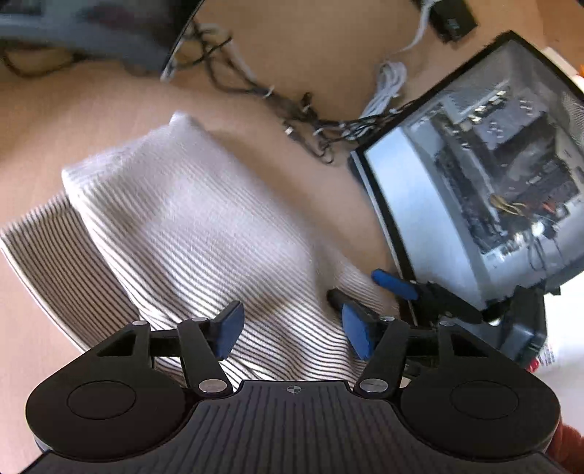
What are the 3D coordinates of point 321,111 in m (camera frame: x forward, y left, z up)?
(0.444, -0.053, 0.225)

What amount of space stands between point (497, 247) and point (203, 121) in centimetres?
38.0

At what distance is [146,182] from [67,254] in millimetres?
66

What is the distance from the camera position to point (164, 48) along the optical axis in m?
0.125

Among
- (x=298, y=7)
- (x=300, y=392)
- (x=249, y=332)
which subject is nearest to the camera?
(x=300, y=392)

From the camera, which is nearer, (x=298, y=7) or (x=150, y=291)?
(x=150, y=291)

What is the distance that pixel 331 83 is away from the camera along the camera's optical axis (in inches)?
15.58

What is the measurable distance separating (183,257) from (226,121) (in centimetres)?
21.8

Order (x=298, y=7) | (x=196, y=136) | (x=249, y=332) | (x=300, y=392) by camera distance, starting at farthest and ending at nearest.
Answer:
(x=298, y=7)
(x=196, y=136)
(x=249, y=332)
(x=300, y=392)

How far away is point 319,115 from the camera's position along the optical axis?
0.449 meters

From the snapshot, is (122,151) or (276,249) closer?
(122,151)

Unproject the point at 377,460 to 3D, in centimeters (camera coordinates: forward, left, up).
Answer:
(3.6, -1.6, -4.0)

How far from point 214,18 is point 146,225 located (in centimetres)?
30.1

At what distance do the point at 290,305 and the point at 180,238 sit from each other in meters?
0.086

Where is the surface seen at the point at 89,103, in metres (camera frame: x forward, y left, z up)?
(0.183, 0.189, 0.129)

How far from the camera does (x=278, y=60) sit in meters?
0.341

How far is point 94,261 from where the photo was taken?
0.124 metres

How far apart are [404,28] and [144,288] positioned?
46.7cm

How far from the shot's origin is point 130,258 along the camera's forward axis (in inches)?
5.04

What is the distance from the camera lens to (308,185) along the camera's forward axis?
13.81 inches

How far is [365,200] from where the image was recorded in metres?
0.442

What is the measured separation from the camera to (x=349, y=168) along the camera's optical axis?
46.0 centimetres

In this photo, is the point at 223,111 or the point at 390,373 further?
the point at 223,111
